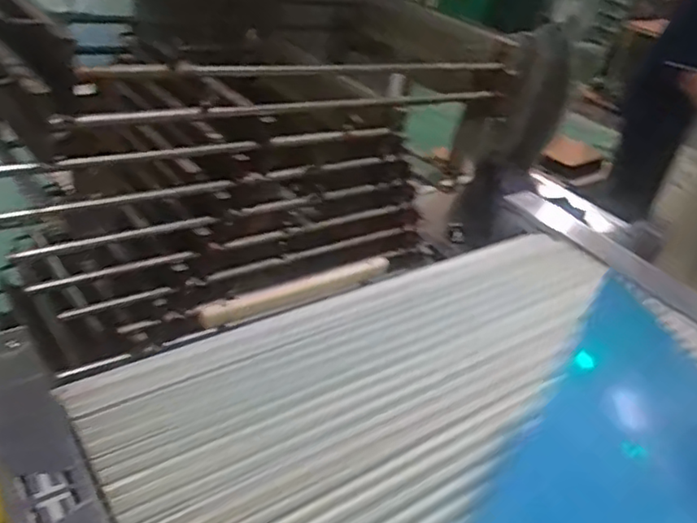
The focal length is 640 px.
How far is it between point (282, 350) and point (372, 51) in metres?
0.811

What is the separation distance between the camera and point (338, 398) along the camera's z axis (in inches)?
25.21

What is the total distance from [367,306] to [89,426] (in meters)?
0.354

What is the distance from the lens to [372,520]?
0.531 meters

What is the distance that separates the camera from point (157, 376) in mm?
637

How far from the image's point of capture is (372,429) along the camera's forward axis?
613 millimetres

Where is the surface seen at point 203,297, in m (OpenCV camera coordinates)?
(-0.208, 0.051, 0.910)

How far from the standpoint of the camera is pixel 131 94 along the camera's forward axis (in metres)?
0.733

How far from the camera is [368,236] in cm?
108.1

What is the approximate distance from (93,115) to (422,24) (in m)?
0.787

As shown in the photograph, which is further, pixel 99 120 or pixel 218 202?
pixel 218 202

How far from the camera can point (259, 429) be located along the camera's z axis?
594mm

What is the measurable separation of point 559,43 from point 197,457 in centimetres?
146.3

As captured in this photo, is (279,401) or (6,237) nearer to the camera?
(279,401)

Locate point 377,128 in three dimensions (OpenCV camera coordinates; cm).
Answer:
(4.3, -19.7, 94.8)

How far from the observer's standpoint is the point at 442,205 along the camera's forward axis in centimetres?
177.5

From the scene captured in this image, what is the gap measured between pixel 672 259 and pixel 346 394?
644mm

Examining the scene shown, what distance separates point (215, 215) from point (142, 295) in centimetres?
14.7

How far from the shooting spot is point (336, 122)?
34.79 inches

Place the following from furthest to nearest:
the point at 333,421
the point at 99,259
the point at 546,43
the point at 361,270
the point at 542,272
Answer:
the point at 546,43 > the point at 361,270 > the point at 542,272 > the point at 99,259 > the point at 333,421

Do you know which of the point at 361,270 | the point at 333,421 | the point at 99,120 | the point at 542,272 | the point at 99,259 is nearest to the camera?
the point at 333,421

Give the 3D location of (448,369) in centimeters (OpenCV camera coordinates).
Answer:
(11.0, 12.0, 70.1)

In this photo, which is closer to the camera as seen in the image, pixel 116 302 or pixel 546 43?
pixel 116 302
